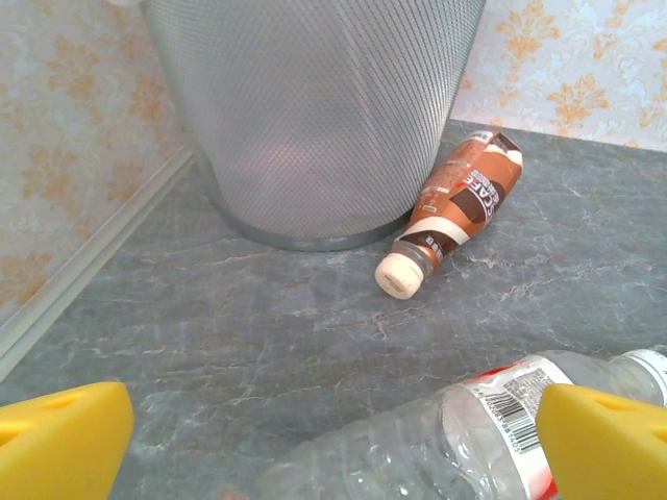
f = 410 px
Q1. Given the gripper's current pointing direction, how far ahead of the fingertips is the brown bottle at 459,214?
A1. 21.6 centimetres.

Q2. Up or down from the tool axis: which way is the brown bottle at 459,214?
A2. Down.

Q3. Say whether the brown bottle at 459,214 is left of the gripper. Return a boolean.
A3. False

